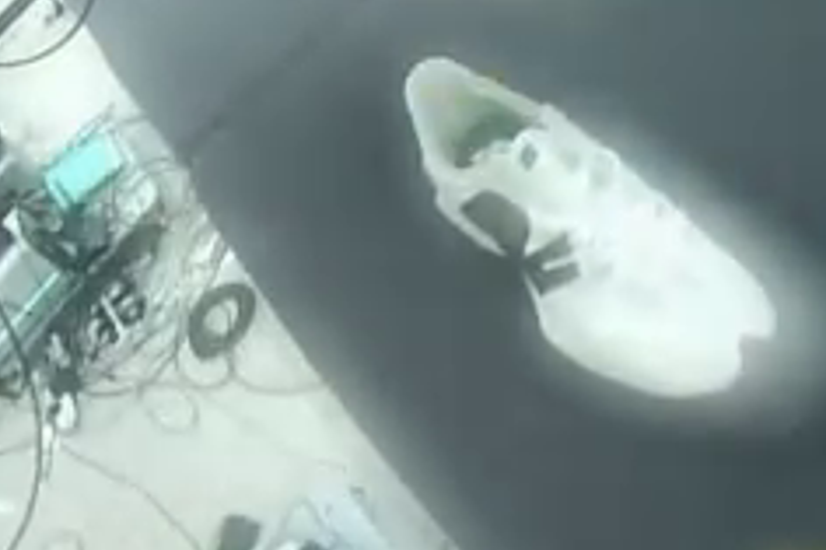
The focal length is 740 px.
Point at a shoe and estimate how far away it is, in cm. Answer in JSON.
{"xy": [603, 225], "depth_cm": 41.6}
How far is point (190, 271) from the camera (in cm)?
184.6
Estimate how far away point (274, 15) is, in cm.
83.1
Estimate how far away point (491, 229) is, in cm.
48.4
